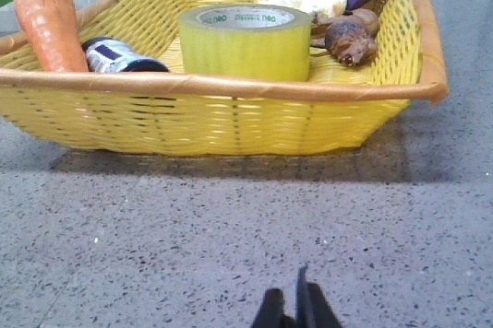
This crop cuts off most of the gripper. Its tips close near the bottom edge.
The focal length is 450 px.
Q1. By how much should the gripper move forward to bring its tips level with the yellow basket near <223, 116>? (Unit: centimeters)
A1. 15.3 centimeters.

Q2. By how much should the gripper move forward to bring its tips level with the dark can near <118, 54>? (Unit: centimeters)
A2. 22.5 centimeters.

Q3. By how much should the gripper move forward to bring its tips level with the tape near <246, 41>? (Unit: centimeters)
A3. 26.3 centimeters.

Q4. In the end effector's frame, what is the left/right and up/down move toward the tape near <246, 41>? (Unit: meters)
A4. Left by 0.034 meters, up by 0.060 meters.

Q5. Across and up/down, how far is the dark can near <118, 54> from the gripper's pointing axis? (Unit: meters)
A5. Left by 0.117 meters, up by 0.053 meters.

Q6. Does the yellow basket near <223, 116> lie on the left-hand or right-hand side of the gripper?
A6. Left.

